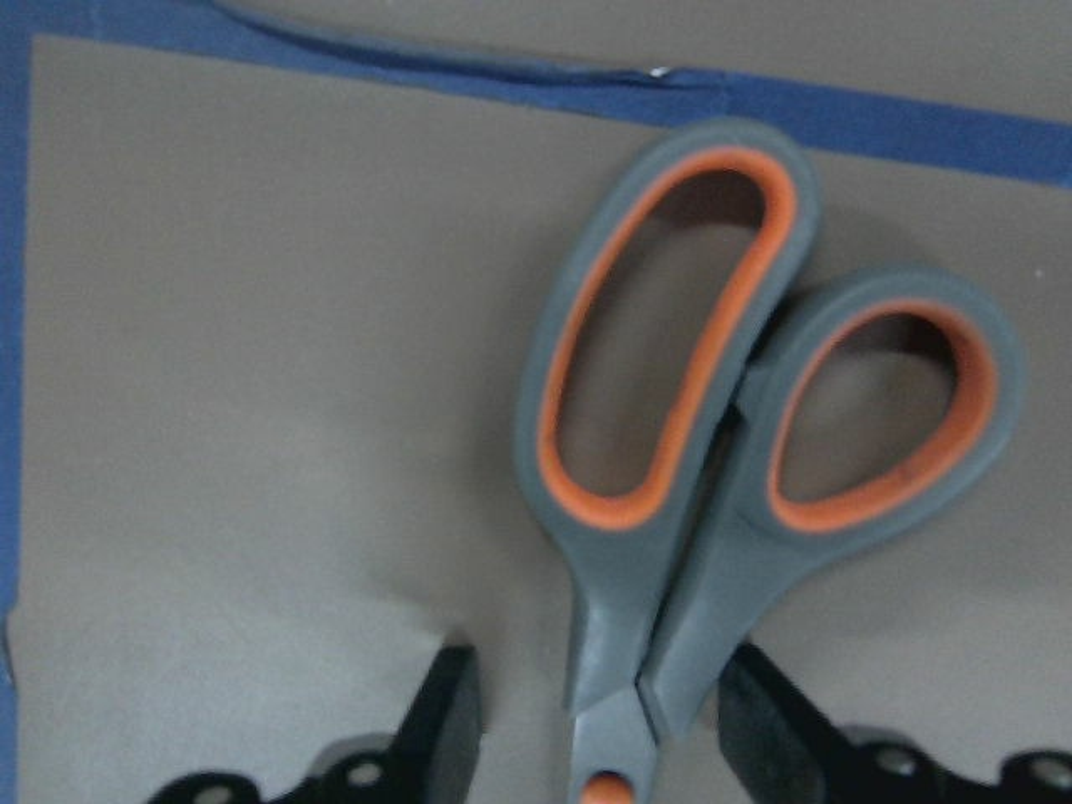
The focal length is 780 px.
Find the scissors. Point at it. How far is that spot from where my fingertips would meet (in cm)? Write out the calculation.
Where the fingertips would meet: pixel (597, 684), depth ≈ 16.0 cm
Scissors: pixel (664, 615), depth ≈ 13.8 cm
Forward = object depth − fingertip depth = 13.8 − 16.0 = -2.2 cm
Right of the fingertips ≈ 1.0 cm
Down from the fingertips ≈ -2.0 cm
Distance = √(forward² + right² + down²) = √((-2.2)² + 1.0² + (-2.0)²) = 3.1 cm
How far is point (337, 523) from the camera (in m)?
0.142
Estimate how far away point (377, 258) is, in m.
0.132
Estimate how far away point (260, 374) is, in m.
0.136
